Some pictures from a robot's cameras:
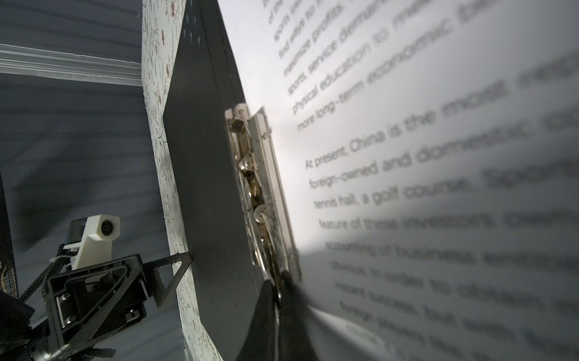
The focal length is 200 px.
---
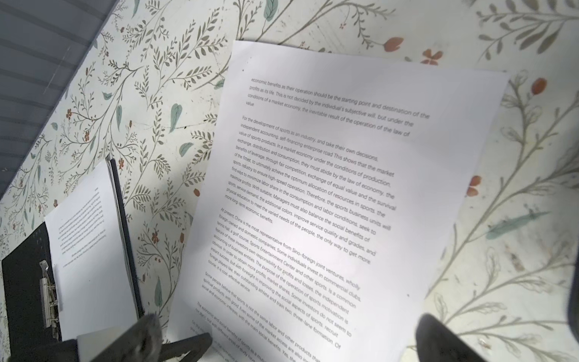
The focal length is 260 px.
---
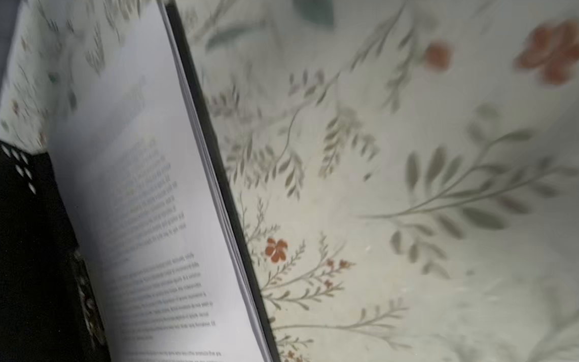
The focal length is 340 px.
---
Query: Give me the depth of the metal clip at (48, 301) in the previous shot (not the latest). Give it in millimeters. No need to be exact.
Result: Around 404 millimeters
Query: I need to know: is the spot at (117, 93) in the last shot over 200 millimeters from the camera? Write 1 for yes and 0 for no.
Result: 1
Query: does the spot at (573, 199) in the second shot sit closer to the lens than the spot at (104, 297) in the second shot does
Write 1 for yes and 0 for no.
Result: 1
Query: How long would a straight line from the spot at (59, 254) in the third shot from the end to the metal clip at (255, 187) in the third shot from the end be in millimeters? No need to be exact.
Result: Around 327 millimeters
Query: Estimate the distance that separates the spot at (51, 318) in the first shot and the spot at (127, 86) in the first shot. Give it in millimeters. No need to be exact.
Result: Around 625 millimeters
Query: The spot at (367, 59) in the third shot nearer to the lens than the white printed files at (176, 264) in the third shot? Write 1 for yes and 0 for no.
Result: 1
